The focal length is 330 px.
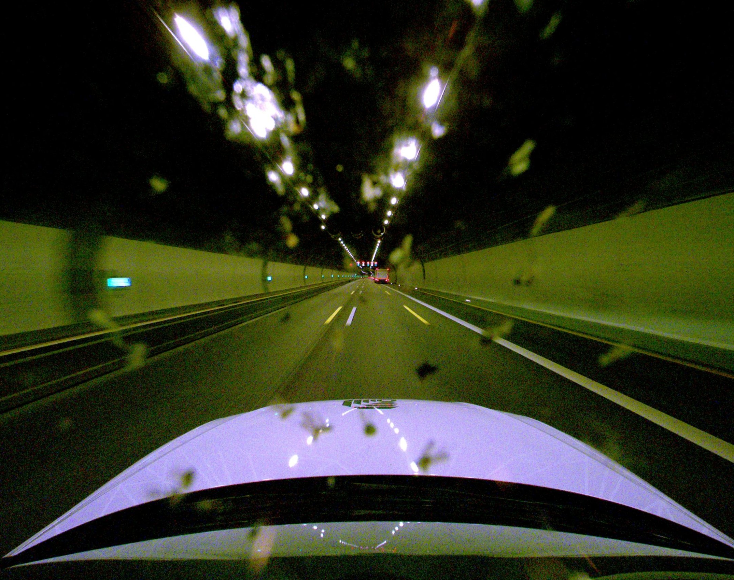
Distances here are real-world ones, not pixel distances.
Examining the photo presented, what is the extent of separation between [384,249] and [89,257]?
180 ft

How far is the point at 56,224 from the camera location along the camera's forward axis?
9.88 meters

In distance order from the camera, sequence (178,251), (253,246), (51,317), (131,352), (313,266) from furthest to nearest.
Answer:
(313,266) > (253,246) > (178,251) > (51,317) > (131,352)

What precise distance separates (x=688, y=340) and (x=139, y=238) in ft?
58.5

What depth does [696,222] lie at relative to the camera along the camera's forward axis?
7059 millimetres

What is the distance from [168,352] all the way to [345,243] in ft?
187

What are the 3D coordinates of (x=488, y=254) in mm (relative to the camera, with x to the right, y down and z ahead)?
(6930, -2059, 18929)

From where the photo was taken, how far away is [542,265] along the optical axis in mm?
13520

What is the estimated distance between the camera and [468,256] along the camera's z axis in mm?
22567

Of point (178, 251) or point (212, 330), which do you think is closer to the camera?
point (212, 330)

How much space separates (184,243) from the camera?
16922 mm

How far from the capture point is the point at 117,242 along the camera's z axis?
41.0ft

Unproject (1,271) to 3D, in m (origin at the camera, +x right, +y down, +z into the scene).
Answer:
(-9.70, -0.50, 8.67)

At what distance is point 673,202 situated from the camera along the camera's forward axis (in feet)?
24.2

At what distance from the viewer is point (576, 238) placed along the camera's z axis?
36.1 ft

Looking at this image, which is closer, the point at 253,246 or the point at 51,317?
the point at 51,317

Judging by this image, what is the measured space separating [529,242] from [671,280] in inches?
256

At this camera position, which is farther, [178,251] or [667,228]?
[178,251]

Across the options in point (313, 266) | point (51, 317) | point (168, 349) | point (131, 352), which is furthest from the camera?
point (313, 266)

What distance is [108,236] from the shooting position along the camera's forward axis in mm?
11980

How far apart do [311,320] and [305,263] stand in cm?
3911

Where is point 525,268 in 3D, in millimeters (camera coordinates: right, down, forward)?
(7118, -968, 14918)

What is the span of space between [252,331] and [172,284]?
9.64 meters
